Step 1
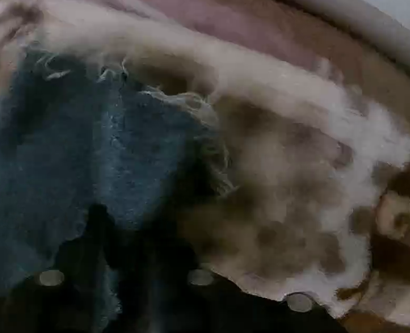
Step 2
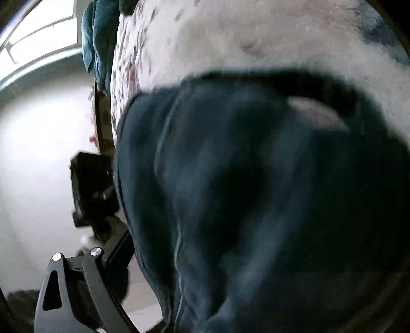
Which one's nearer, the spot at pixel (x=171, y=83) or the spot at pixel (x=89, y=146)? The spot at pixel (x=171, y=83)
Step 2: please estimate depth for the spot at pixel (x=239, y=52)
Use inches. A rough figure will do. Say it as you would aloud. Two inches
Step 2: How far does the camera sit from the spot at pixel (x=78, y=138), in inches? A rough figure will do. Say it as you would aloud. Sixty-five inches
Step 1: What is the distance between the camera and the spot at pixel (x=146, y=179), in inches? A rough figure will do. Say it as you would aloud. Four inches
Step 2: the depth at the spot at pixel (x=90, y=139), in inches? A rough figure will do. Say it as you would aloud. Sixty-six inches
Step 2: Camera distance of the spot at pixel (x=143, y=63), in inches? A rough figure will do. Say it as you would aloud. Seven inches
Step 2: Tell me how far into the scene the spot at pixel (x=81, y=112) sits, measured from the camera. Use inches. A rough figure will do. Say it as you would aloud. Sixty-six inches
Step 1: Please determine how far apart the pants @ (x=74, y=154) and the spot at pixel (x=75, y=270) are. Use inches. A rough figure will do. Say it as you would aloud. Two inches
